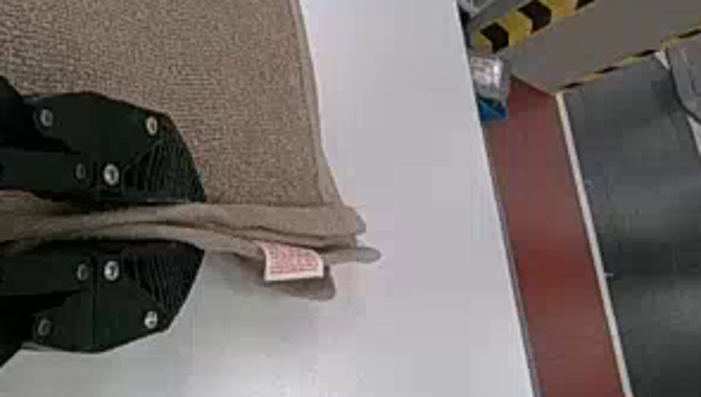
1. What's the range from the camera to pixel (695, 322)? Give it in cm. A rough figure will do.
366 centimetres
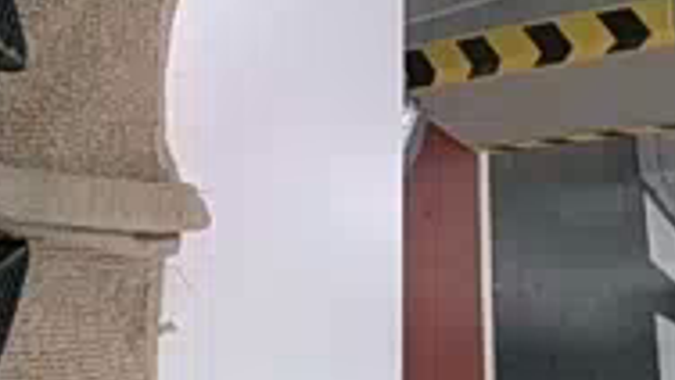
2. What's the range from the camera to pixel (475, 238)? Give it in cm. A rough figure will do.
293 centimetres
